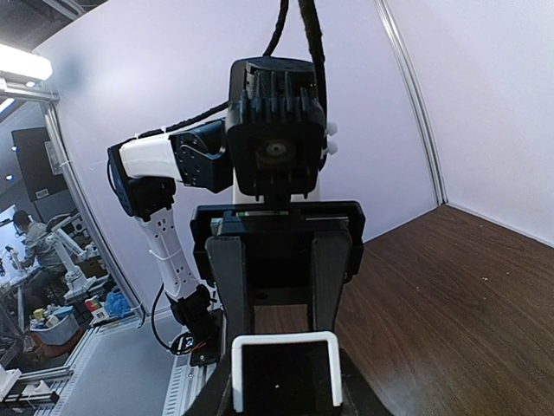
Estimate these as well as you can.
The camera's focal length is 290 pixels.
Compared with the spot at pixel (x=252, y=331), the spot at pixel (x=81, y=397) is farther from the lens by 0.366 m.
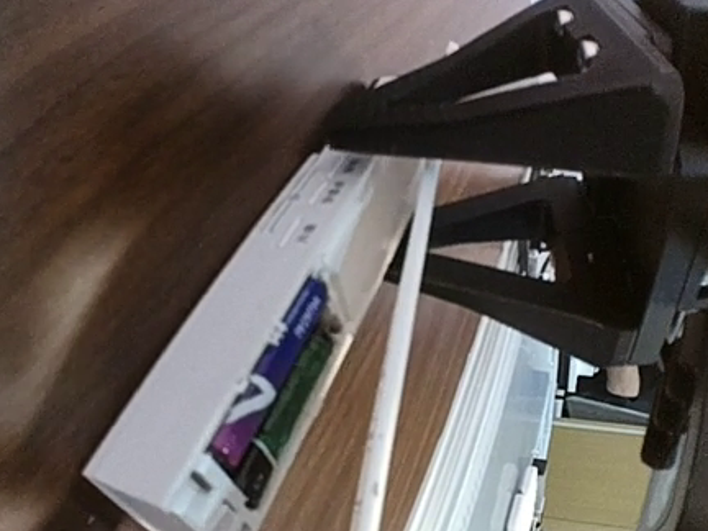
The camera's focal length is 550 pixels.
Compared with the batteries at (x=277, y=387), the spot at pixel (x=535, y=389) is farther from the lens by 0.610 m.
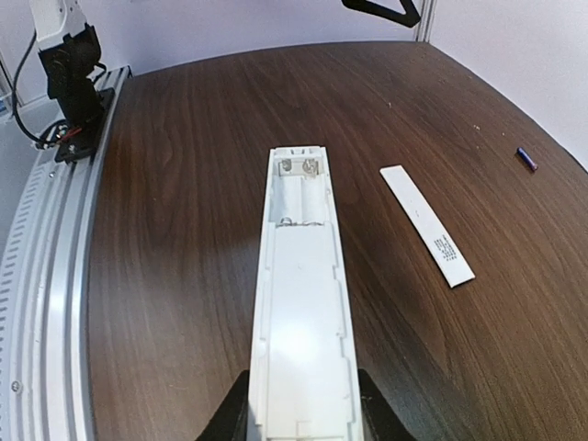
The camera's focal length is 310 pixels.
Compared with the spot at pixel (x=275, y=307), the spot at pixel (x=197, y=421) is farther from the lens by 0.088 m.
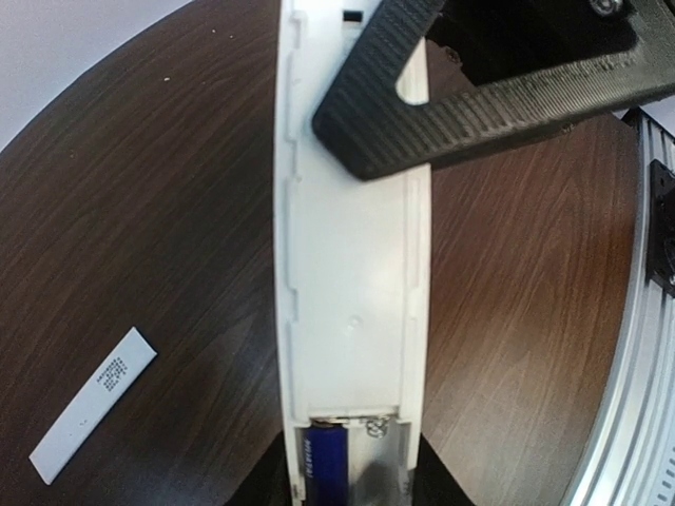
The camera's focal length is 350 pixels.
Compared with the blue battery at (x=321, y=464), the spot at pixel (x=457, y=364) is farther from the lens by 0.164 m.
